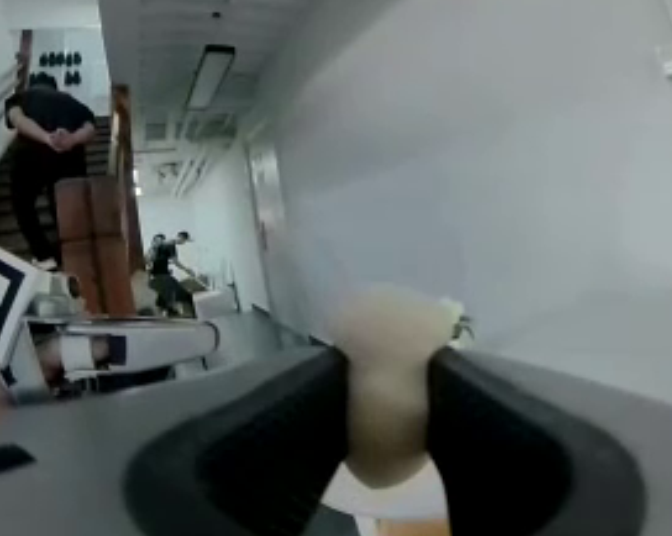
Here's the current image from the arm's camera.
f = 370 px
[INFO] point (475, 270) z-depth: 151.1 cm
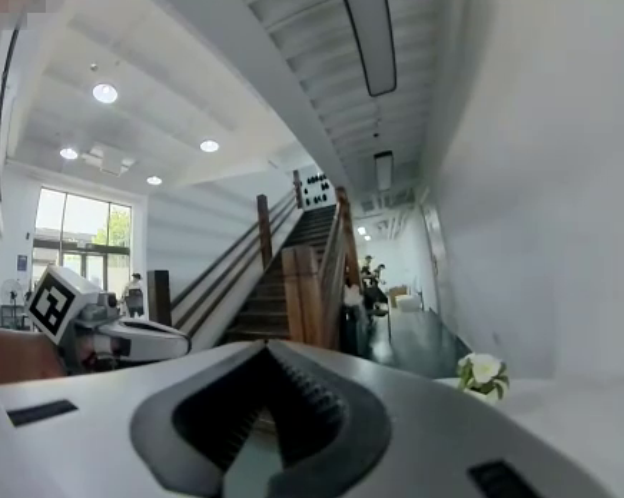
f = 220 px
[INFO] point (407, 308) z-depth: 496.7 cm
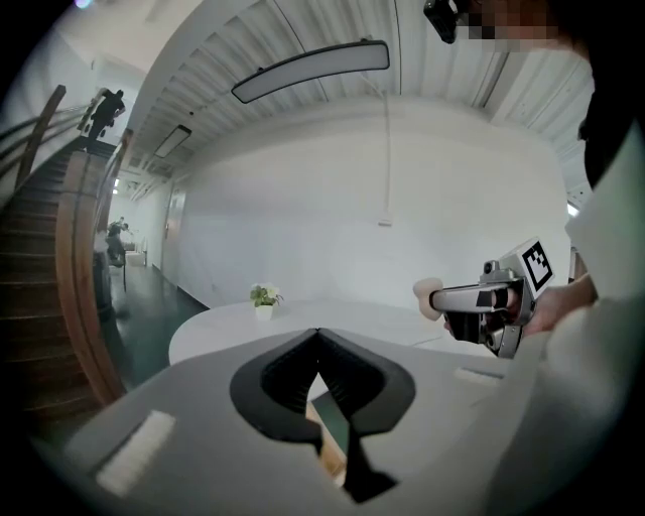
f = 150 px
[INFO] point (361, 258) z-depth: 107.2 cm
